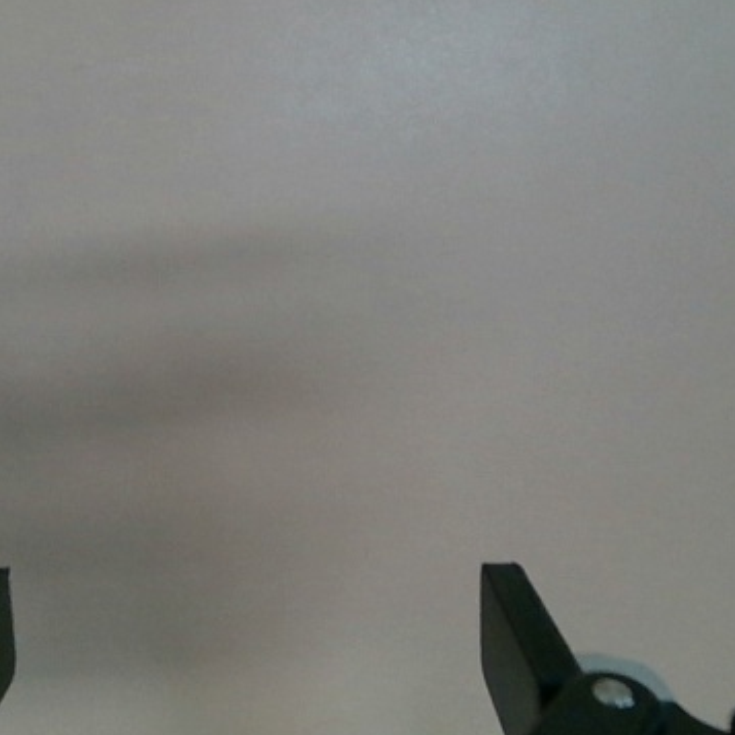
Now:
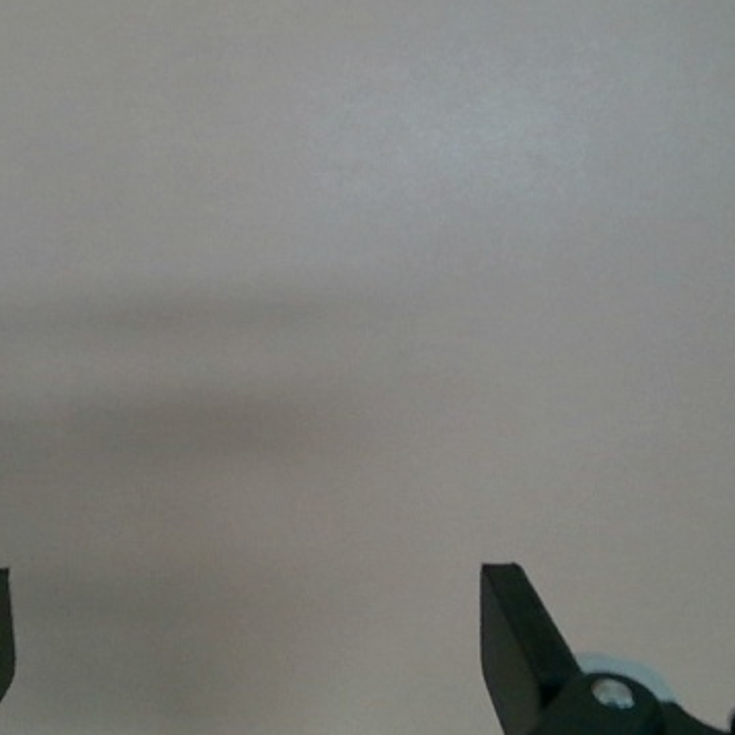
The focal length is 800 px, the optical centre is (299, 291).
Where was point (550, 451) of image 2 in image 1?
[538, 367]
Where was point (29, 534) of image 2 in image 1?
[9, 492]
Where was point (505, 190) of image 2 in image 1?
[478, 99]
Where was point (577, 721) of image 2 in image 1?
on the gripper
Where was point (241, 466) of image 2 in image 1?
[222, 406]
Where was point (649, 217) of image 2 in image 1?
[629, 117]
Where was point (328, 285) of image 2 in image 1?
[299, 211]
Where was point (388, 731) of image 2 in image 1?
[390, 658]
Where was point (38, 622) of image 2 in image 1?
[26, 580]
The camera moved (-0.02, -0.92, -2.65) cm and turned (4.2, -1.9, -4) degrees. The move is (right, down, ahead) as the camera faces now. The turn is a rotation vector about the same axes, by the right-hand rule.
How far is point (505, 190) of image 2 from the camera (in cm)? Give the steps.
Same point in image 1: (478, 99)
Lens distortion: small
Corrected for the turn = (478, 99) rotated by (-4.2, 1.9, 4) degrees = (514, 172)
Parallax in y = 172 − 190 = -18 px
Pixels from centre = 172 − 291 = -119 px
Depth = (focal length × move down − pixels from centre × move ahead) / parallax = (800 × (-0.92) − (-119) × (-2.65)) / (-18) = (-736 − 315.35) / (-18) = -1051.35 / (-18) = 58.4 cm
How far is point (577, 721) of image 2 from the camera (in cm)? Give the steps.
Same point in image 1: it moves with the camera, so can't triangulate
Depth ≈ 10.1 cm
